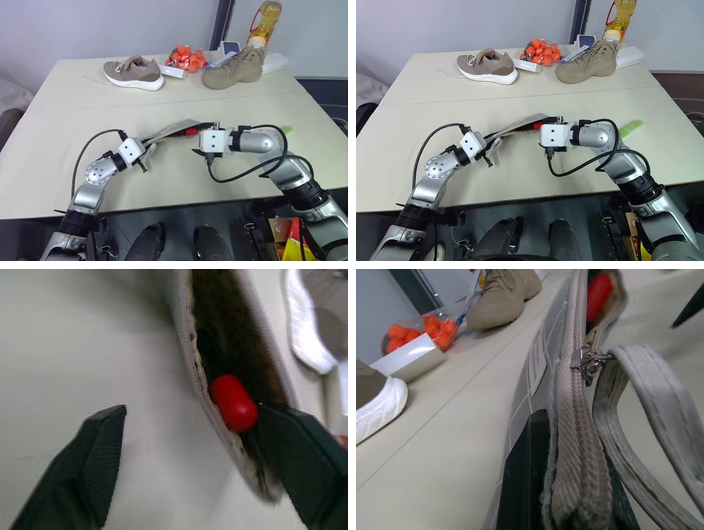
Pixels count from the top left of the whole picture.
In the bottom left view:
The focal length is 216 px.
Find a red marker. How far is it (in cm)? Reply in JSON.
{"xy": [234, 402], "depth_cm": 9.7}
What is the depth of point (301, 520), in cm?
7.1
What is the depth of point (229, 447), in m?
0.10
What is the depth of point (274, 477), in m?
0.09
